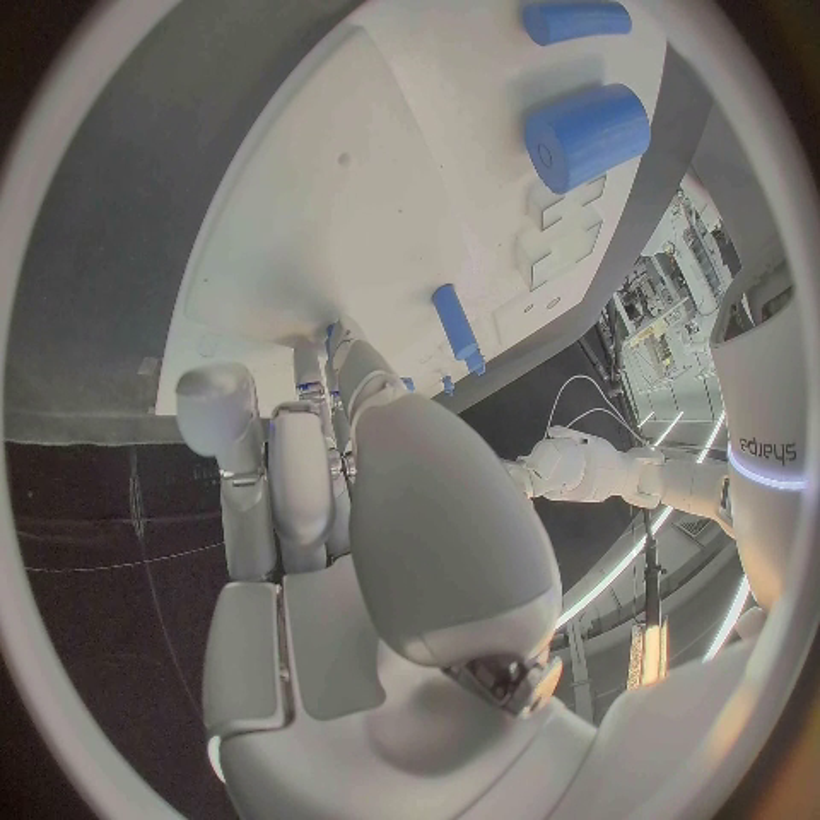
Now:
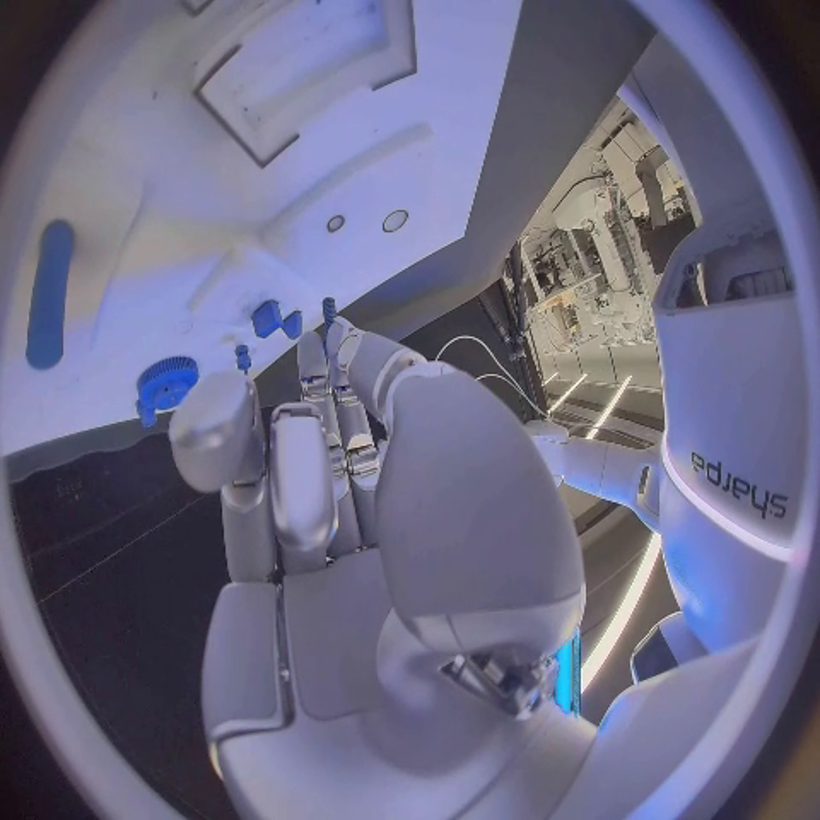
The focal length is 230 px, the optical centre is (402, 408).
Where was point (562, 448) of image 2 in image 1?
[659, 469]
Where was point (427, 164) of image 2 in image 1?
[576, 269]
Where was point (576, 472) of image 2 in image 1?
[671, 490]
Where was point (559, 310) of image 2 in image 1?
[651, 342]
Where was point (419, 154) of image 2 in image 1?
[574, 266]
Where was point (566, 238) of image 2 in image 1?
[650, 263]
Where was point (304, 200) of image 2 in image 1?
[524, 292]
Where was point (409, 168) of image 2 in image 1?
[568, 273]
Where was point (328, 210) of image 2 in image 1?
[530, 297]
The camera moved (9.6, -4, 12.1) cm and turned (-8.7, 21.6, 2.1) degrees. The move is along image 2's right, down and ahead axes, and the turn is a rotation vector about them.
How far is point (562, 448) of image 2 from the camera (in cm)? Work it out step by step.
In image 1: (659, 469)
Lens distortion: too large to triangulate
Depth by eye ≈ 40.2 cm
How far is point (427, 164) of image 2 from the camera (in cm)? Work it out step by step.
In image 1: (576, 269)
Lens distortion: too large to triangulate
Depth by eye ≈ 12.1 cm
